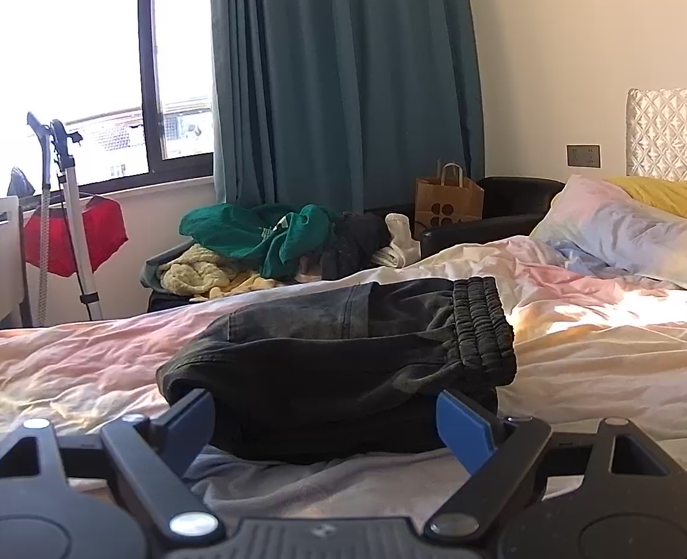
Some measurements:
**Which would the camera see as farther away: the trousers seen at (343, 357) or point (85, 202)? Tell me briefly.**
It's point (85, 202).

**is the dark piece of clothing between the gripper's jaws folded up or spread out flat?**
folded up

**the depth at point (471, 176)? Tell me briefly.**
Depth: 2.154 m.

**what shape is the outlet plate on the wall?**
rectangular

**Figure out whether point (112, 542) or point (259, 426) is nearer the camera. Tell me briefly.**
The closer one is point (112, 542).

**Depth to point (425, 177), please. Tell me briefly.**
About 2.055 m.

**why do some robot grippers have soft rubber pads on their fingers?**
soft rubber pads add grip and help keep the gripper from damaging what it holds.

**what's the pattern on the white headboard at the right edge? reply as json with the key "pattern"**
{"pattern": "quilted diamonds"}

